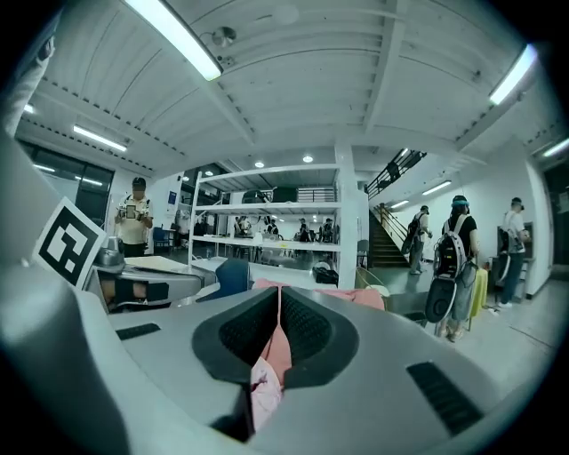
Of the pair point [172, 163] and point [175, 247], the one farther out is point [175, 247].
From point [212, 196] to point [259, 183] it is 5.1 m.
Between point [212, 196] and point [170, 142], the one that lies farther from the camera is point [212, 196].
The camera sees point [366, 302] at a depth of 0.5 m.
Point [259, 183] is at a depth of 1.8 m.
